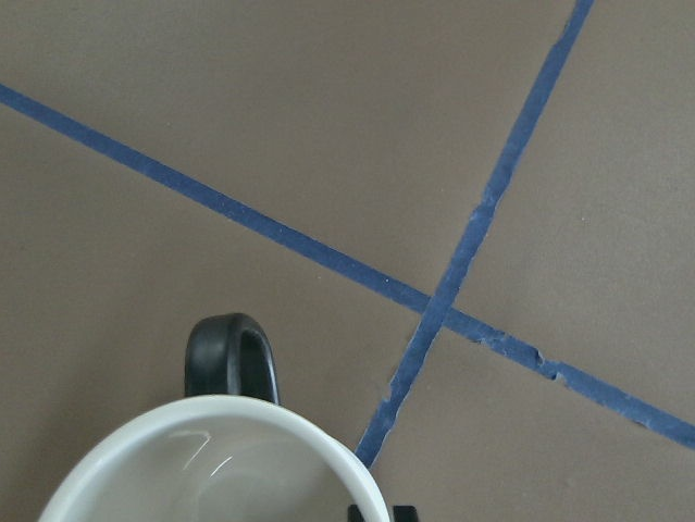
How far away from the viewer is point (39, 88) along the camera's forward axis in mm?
280

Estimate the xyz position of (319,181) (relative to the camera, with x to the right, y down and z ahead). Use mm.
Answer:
(-14, -40, 254)

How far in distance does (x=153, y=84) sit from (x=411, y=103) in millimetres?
140

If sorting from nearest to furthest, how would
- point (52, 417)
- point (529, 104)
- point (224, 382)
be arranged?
point (224, 382), point (52, 417), point (529, 104)

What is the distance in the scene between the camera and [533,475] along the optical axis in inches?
8.28

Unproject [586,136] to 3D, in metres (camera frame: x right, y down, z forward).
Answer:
(0.119, -0.062, 0.252)

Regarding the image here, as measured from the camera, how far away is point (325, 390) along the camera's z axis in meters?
0.23

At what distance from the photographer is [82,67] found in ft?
0.93

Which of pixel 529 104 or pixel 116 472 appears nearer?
pixel 116 472

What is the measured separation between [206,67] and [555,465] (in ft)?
0.85

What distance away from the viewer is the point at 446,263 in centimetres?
23.8

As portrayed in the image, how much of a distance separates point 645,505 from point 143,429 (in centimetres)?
19.7

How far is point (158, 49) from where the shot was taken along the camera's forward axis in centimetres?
28.3

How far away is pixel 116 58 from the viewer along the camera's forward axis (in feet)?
0.93

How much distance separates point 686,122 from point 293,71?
7.96 inches

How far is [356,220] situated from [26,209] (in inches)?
6.68

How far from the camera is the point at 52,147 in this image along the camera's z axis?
0.27 meters

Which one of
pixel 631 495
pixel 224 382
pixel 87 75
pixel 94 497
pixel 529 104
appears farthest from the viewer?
pixel 87 75

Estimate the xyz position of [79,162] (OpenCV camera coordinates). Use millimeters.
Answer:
(-140, -52, 265)

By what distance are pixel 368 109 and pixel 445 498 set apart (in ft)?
0.62

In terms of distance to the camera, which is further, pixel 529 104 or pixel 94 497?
pixel 529 104

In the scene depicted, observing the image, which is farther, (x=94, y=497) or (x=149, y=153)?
(x=149, y=153)

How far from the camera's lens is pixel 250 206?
0.829ft
